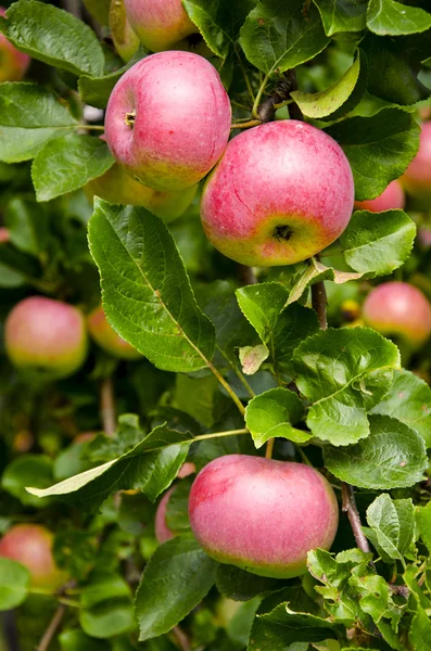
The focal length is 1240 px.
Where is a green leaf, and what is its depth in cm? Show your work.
Location: (148, 289)
Endpoints: (98, 200), (191, 369)
Apparent span = √((191 - 98)² + (369 - 200)²) = 193 px
Real span ≈ 9.3 cm
Depth = focal length × real span / apparent span = 1240 × 9.3 / 193 = 59.8 cm
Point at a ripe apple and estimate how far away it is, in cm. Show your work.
Location: (278, 194)
Endpoints: (212, 242), (341, 149)
Apparent span = √((341 - 212)² + (242 - 149)²) = 159 px
Real span ≈ 7.3 cm
Depth = focal length × real span / apparent span = 1240 × 7.3 / 159 = 56.9 cm
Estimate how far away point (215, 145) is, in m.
0.570
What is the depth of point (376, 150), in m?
0.604
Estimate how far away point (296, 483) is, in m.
0.569
